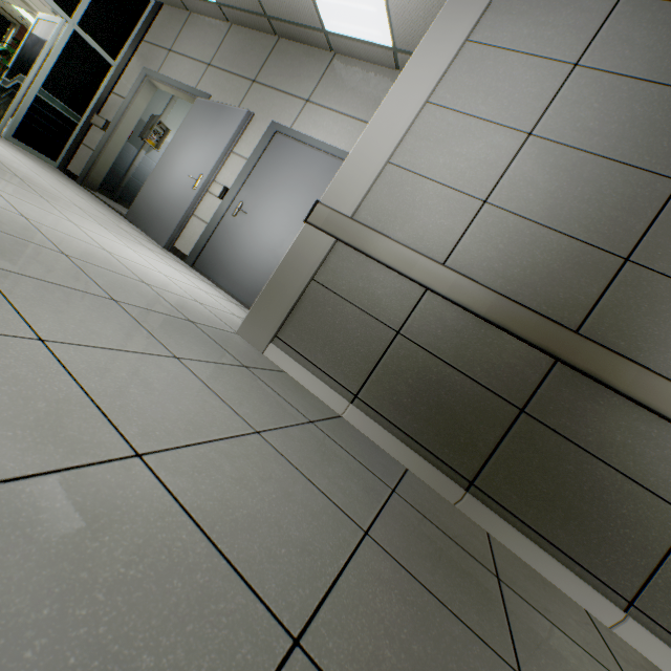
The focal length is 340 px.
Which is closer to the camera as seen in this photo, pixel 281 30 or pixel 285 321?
pixel 285 321

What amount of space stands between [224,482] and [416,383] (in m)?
1.42

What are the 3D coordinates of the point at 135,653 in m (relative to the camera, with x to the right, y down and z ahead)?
(-0.26, 0.42, 0.44)

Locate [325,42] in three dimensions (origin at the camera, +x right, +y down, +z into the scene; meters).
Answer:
(-0.12, -3.65, 4.18)

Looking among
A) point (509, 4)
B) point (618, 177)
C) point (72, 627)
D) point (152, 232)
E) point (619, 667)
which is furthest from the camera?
point (152, 232)

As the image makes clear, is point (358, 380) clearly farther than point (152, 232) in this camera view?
No

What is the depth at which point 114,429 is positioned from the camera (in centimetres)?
80

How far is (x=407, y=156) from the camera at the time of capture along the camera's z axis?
2.32 m

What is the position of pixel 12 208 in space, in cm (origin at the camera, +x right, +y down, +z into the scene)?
(-191, -75, 198)

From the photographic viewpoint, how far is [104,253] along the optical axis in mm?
2326

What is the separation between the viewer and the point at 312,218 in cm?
243

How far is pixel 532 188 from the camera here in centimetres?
201

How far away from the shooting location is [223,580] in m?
0.62

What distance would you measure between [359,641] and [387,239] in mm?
2001

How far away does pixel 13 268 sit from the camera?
4.14 ft

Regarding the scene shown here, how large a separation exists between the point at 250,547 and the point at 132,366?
2.41 ft

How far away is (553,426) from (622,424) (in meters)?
0.30

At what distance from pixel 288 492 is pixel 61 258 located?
1.66 m

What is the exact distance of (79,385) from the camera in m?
0.87

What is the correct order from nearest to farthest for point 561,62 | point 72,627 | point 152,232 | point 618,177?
1. point 72,627
2. point 618,177
3. point 561,62
4. point 152,232

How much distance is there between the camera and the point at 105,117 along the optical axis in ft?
18.5

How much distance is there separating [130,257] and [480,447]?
2.90m

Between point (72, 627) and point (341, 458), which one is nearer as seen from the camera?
point (72, 627)
